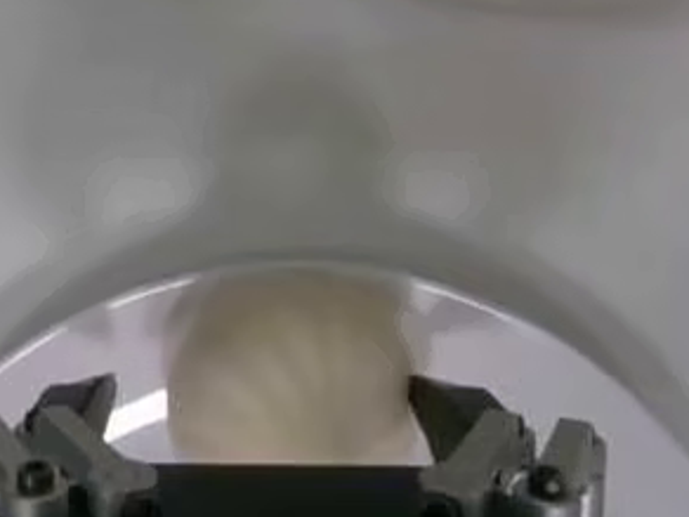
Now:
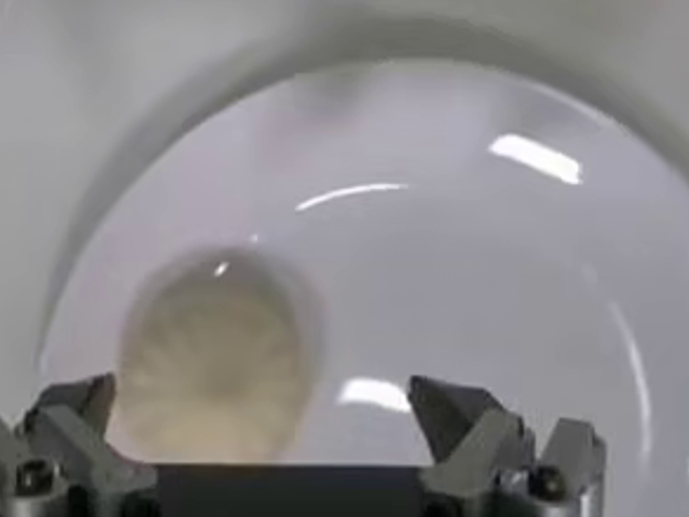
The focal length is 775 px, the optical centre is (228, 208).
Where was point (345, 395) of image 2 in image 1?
out of view
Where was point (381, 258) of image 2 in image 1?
out of view
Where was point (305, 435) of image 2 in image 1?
out of view
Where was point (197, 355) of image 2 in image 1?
out of view
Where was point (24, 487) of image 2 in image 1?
on the gripper
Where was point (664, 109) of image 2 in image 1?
[581, 282]
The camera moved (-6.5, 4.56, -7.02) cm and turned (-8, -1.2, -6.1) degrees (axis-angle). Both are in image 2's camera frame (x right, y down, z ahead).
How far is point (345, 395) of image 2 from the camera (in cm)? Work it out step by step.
Same point in image 1: out of view, so can't triangulate
Estimated depth: about 34.0 cm
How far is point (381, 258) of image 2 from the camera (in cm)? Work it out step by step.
Same point in image 1: out of view, so can't triangulate
Estimated depth: about 33.7 cm
